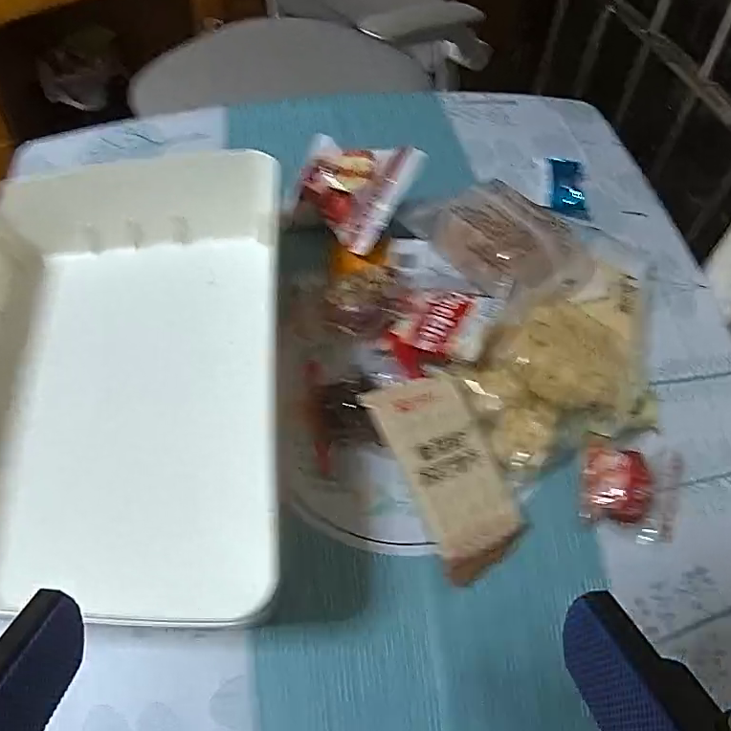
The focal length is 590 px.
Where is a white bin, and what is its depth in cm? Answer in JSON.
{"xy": [130, 396], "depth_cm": 39.8}
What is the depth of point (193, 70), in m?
0.89
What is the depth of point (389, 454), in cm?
38.0
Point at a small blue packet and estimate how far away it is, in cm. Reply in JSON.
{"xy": [567, 188], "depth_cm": 46.8}
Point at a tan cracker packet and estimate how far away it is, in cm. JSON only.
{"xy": [460, 473], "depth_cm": 35.5}
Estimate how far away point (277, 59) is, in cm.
89.7
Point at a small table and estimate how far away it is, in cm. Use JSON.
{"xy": [685, 645], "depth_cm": 32.0}
